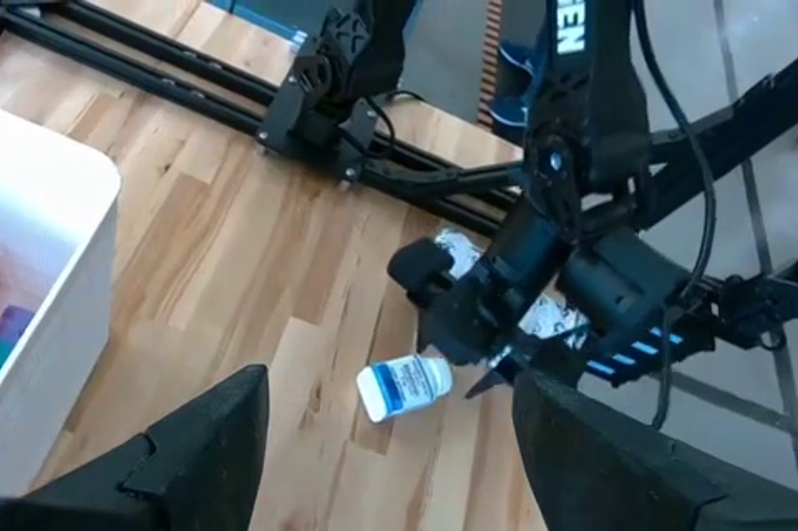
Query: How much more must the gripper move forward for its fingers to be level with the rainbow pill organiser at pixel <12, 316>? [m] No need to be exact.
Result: 0.31 metres
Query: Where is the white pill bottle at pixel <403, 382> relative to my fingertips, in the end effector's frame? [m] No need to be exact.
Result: 0.04 metres to the right; 0.18 metres down; 0.34 metres forward
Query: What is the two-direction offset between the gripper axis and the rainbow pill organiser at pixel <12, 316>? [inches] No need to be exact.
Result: 11 inches to the left; 4 inches down
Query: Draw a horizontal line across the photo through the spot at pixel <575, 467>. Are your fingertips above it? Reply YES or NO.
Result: YES
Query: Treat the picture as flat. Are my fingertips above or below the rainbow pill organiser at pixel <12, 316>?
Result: below
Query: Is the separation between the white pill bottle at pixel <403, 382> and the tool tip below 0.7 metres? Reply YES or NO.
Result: YES
